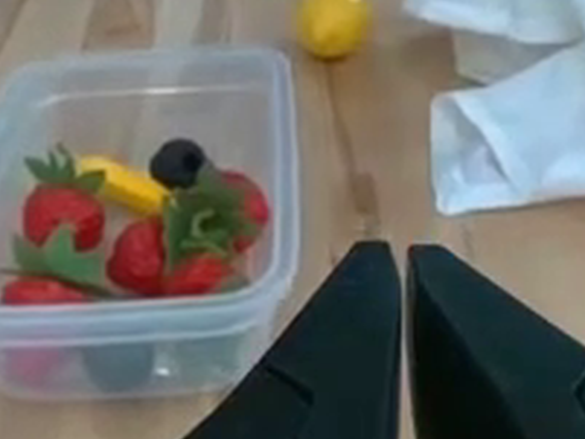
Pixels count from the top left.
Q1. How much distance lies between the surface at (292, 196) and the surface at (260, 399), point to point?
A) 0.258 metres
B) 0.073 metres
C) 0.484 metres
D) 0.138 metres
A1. A)

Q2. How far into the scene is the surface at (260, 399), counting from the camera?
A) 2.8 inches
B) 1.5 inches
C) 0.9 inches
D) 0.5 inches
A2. A)

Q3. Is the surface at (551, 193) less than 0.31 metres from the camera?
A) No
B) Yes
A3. A)

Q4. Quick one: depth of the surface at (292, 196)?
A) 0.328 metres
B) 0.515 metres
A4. A)

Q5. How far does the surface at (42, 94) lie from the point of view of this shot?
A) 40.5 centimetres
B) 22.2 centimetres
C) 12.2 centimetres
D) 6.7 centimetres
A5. A)

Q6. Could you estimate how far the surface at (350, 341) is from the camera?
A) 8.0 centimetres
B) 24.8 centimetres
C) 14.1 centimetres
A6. A)

